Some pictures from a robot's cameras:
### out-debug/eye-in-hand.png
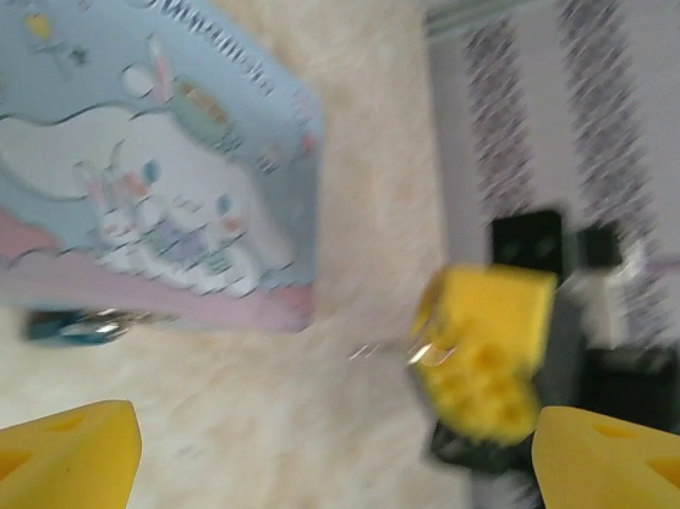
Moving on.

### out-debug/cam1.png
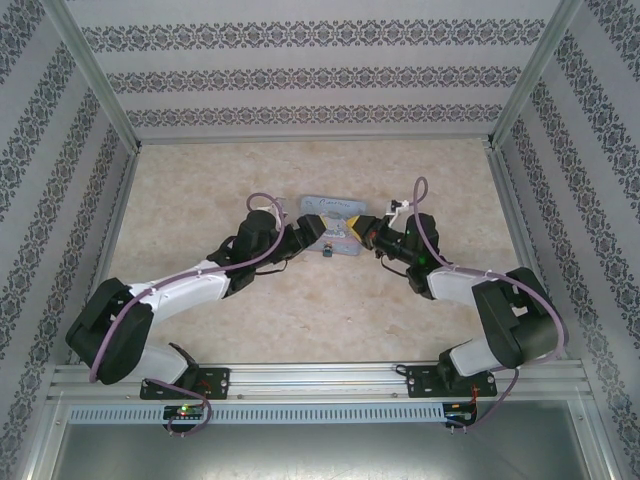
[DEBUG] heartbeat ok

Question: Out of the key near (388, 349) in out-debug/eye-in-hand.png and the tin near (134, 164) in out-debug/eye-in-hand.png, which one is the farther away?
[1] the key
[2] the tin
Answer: 1

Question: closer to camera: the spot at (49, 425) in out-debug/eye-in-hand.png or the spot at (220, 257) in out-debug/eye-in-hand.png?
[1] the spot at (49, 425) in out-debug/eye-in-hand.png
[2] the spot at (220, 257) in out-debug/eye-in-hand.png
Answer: 1

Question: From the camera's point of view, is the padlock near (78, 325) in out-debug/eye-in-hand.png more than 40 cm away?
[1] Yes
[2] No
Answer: 2

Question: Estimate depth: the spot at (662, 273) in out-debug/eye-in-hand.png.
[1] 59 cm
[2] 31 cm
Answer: 1

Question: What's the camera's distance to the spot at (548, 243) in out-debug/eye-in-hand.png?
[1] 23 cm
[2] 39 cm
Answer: 1

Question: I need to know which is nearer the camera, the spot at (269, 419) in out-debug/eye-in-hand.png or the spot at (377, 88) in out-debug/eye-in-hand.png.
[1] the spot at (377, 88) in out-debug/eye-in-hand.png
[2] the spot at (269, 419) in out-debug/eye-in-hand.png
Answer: 2

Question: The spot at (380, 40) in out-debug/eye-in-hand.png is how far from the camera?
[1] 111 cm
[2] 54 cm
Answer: 2

